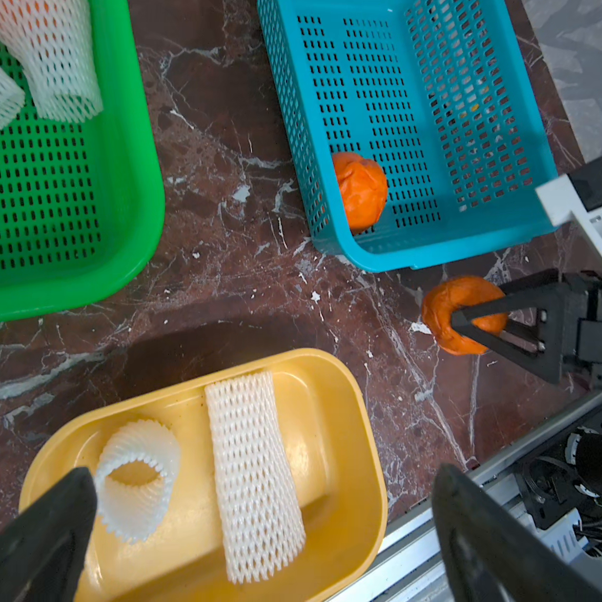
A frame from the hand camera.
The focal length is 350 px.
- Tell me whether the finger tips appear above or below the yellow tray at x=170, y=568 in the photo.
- The finger tips appear above the yellow tray at x=170, y=568 in the photo.
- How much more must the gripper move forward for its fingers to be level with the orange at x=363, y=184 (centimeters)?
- 25.6 cm or so.
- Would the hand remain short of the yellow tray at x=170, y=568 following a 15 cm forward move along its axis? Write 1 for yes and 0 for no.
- 0
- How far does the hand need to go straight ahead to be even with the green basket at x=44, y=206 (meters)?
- Looks like 0.229 m.
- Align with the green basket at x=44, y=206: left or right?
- It's left for the green basket at x=44, y=206.
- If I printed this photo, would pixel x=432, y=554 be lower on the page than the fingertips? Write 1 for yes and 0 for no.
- 1.
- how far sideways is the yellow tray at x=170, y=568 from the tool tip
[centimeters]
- Around 7.2 cm to the left.
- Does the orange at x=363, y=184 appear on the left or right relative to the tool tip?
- right
